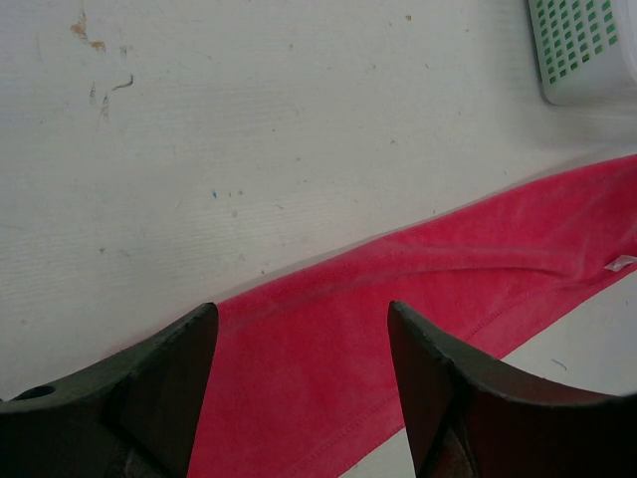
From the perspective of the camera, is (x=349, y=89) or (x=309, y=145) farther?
(x=349, y=89)

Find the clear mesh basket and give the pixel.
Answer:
(587,90)

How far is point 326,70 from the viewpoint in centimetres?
31.4

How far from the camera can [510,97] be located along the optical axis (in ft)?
1.312

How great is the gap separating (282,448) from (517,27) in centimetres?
46.9

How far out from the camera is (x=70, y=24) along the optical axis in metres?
0.242

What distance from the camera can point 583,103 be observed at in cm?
41.9

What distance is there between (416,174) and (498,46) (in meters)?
0.188

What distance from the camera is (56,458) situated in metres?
0.057

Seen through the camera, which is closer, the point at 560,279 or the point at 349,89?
the point at 349,89

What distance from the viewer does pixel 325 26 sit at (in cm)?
31.8

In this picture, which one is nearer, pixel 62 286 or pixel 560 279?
pixel 62 286

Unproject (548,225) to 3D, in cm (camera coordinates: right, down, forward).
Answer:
(22.6, -1.7, 38.8)

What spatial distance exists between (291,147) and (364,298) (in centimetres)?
12.7

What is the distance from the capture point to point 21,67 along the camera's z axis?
22.9 cm

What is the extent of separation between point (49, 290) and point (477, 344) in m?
0.321

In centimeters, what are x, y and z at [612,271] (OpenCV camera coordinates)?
(31.9, 3.2, 42.5)

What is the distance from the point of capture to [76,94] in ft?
0.784
